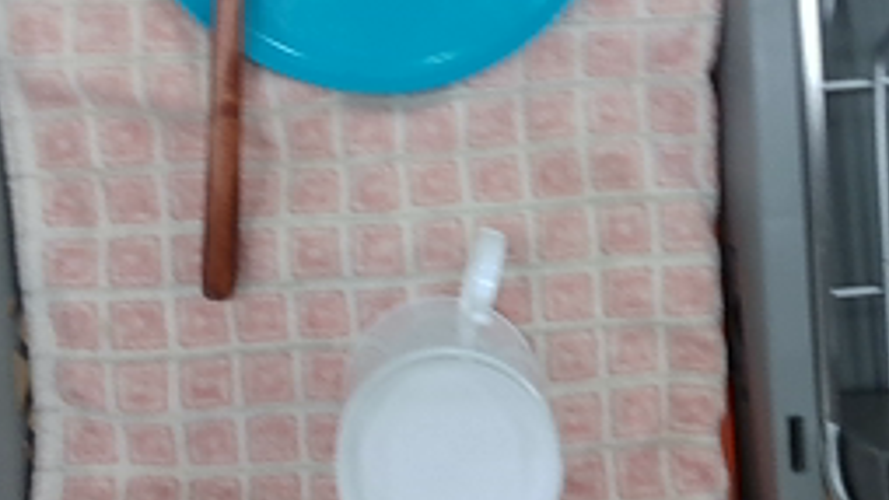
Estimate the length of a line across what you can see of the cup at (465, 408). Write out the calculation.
Real size ≈ 6.2 cm
Edges: (338, 445), (543, 386)
Size in the image = √((543 - 338)² + (445 - 386)²) = 213 px
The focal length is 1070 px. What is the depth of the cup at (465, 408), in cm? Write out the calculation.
Distance = focal length · real size / size in the image = 1070 · 6.2 / 213 = 31.1 cm
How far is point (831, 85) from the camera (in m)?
0.44
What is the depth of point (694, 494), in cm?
37.8
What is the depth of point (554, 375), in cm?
38.9
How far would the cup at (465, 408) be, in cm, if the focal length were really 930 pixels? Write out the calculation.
Distance = focal length · real size / size in the image = 930 · 6.2 / 213 = 27.1 cm
